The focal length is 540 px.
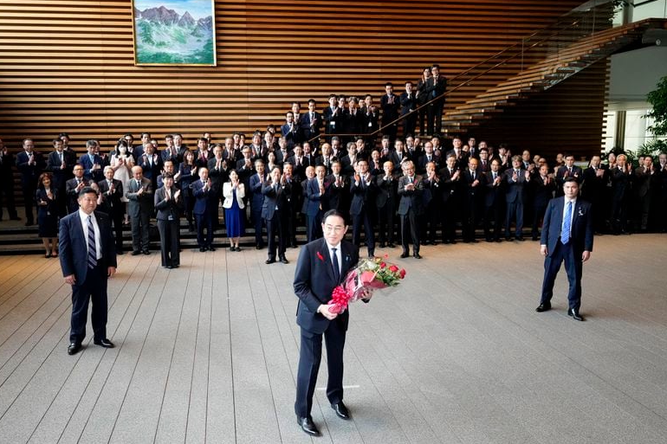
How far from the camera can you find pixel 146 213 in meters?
9.69

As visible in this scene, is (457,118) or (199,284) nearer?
(199,284)

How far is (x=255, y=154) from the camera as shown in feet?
35.0

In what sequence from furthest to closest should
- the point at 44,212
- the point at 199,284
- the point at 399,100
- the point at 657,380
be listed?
the point at 399,100 → the point at 44,212 → the point at 199,284 → the point at 657,380

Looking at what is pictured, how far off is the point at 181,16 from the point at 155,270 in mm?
7418

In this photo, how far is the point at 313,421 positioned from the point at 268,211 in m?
5.73

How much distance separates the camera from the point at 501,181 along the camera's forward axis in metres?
10.7

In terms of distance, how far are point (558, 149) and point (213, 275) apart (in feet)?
37.2

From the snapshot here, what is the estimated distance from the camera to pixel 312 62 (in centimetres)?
1399

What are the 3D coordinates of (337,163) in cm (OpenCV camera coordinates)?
(7, -106, 966)

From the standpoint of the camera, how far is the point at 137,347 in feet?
17.4

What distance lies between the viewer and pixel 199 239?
391 inches

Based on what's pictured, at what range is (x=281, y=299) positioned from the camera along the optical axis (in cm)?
694

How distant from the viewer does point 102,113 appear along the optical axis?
520 inches

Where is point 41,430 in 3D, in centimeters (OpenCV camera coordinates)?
(-204, 145, 375)

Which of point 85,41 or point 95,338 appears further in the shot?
point 85,41

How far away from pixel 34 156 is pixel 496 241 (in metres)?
9.55

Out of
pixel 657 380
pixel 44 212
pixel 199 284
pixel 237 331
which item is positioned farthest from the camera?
pixel 44 212

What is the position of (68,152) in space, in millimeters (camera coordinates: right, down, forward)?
(-5251, -1376, 10644)

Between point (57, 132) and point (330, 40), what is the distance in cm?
719

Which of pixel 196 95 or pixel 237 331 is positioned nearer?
pixel 237 331

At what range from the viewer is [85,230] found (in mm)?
5086

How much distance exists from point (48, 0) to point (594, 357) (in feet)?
44.4
